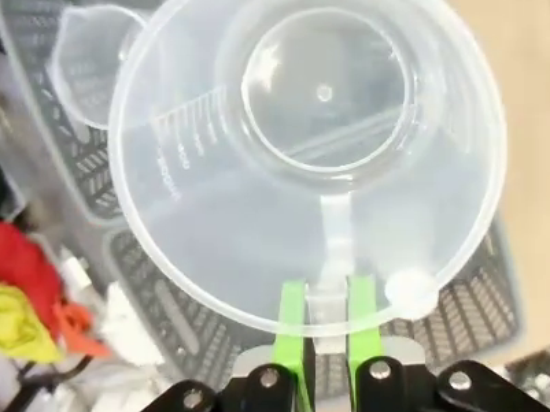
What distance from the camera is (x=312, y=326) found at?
4.97 inches

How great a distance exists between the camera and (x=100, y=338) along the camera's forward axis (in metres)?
1.601

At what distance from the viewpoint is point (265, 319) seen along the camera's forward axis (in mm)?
133

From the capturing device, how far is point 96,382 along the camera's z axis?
1789 millimetres

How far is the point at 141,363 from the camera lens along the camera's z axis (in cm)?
169.1

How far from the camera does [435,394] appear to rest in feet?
0.328

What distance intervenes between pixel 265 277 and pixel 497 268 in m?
0.311

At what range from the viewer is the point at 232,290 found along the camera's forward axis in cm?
13.9

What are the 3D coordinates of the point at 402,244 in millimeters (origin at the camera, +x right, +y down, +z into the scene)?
(39, 12, 150)

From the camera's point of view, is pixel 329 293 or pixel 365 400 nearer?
pixel 365 400

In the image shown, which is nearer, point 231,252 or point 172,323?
point 231,252

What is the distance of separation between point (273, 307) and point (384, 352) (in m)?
0.036

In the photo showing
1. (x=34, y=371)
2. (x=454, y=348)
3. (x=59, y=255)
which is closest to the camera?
(x=454, y=348)

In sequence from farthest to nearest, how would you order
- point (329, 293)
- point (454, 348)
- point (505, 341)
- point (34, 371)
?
point (34, 371) → point (454, 348) → point (505, 341) → point (329, 293)

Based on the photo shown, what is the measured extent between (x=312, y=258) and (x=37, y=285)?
57.53 inches

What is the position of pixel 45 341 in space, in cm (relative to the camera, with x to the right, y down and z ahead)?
(-71.9, 43.3, 141.9)

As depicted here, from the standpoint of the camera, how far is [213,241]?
5.90 inches

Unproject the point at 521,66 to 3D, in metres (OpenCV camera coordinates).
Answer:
(0.234, -0.130, 0.420)

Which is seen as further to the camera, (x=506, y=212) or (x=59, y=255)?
(x=59, y=255)

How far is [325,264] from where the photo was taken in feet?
0.524

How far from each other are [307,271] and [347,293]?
2.3cm

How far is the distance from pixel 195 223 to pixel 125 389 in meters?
1.841
